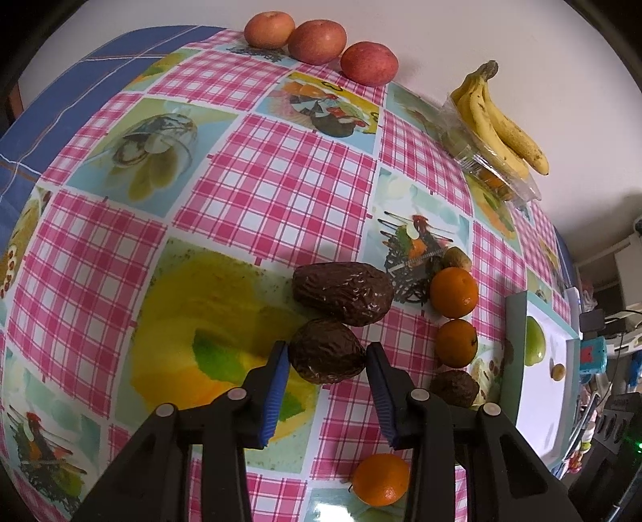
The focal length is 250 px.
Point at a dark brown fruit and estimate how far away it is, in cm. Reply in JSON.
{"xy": [353, 292], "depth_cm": 12.9}
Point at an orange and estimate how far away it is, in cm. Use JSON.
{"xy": [453, 287], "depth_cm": 15.9}
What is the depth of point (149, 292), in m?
0.114
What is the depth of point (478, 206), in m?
0.246
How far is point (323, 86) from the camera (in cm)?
21.8
